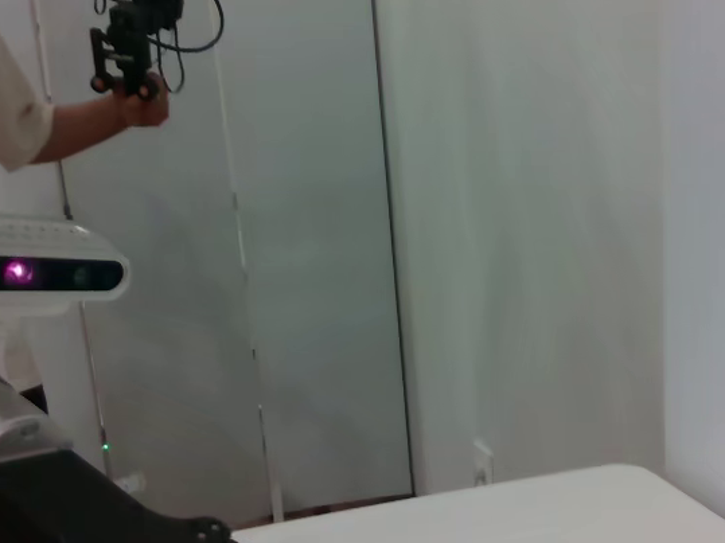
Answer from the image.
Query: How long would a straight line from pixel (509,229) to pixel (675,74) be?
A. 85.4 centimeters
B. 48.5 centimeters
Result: B
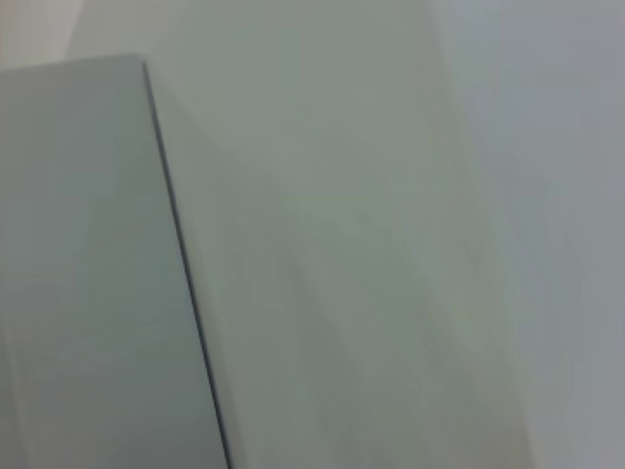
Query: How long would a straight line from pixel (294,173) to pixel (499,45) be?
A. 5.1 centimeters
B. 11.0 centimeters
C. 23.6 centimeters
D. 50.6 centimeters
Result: D
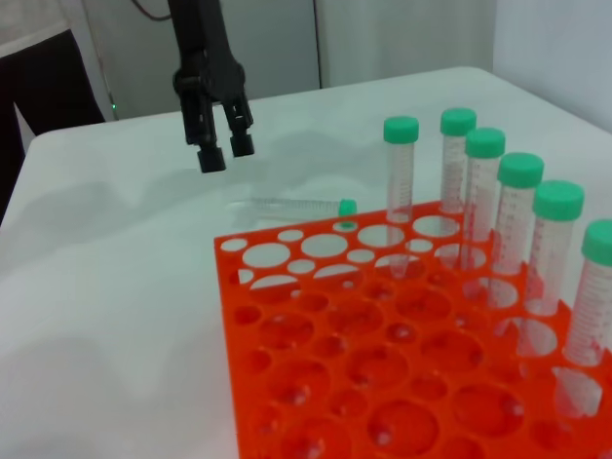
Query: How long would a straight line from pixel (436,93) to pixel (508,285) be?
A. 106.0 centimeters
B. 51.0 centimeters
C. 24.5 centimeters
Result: B
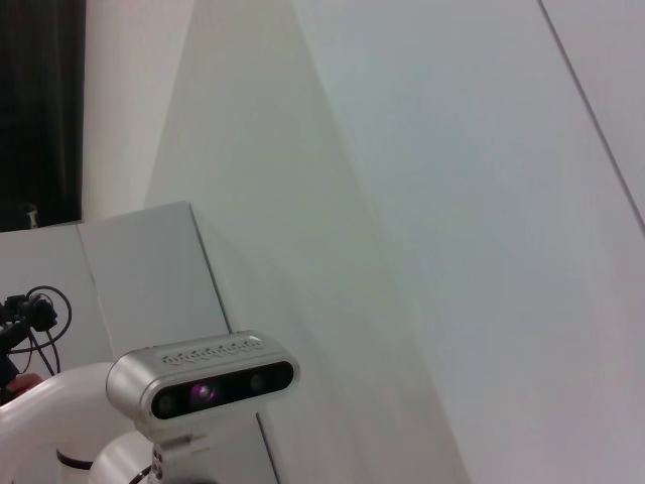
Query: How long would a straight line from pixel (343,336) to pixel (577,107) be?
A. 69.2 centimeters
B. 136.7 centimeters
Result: A
